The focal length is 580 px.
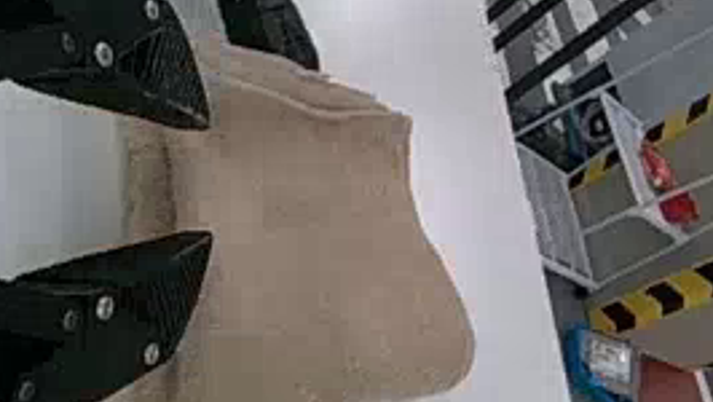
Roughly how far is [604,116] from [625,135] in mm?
515

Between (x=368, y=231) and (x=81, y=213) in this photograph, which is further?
(x=368, y=231)

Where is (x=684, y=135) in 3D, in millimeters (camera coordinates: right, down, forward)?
(1260, -251, 2113)

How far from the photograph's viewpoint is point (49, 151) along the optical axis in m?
0.286

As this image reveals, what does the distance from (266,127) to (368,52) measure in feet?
0.705

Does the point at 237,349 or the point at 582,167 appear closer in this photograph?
the point at 237,349

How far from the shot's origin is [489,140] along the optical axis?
21.96 inches

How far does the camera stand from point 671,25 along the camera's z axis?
7.735ft

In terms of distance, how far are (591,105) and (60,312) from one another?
269.2cm

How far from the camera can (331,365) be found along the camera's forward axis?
0.271 metres

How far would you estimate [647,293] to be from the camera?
79.42 inches

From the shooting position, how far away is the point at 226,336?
25.3cm

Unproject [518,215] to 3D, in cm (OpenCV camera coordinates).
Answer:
(15.0, 1.4, 52.7)

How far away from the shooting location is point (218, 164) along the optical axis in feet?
0.956

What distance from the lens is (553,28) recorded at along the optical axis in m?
3.746

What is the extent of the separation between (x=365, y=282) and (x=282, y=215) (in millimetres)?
56

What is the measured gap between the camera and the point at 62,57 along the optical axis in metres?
0.145

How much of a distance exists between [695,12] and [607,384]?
5.173 feet

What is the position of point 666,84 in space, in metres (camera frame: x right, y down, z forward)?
(1.254, -0.472, 2.230)

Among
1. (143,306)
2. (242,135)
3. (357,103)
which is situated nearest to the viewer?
(143,306)

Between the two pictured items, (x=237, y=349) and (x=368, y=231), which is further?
(x=368, y=231)

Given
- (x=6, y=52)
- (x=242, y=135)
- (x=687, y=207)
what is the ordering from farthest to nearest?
1. (x=687, y=207)
2. (x=242, y=135)
3. (x=6, y=52)

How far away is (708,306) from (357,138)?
81.40 inches
